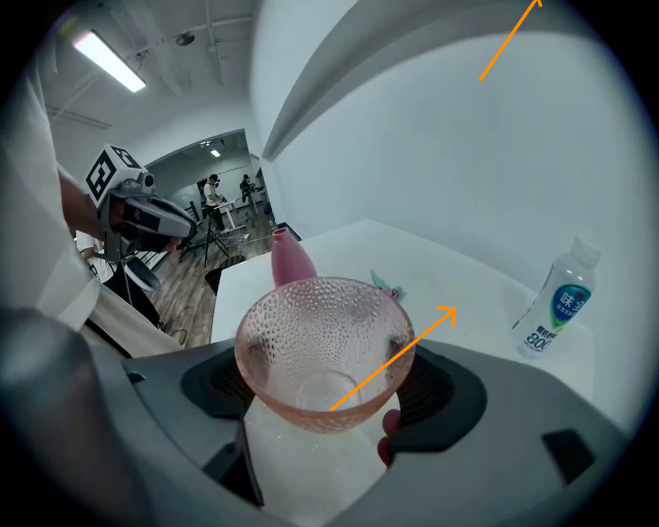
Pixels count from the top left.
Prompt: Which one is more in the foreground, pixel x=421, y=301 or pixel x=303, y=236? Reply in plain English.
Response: Pixel x=421, y=301 and pixel x=303, y=236 differ in depth, and the closer of them is pixel x=421, y=301.

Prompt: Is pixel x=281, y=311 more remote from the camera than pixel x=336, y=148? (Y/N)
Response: N.

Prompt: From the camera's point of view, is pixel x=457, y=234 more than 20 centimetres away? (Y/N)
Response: Y.

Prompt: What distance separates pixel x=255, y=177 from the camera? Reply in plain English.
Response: From the lens, pixel x=255, y=177 is about 455.4 centimetres away.

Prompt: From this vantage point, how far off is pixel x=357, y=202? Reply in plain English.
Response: The camera's distance to pixel x=357, y=202 comes out to 78.0 centimetres.

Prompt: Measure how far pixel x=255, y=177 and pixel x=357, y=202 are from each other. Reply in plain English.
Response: Measured point to point, pixel x=255, y=177 and pixel x=357, y=202 are 514.6 centimetres apart.

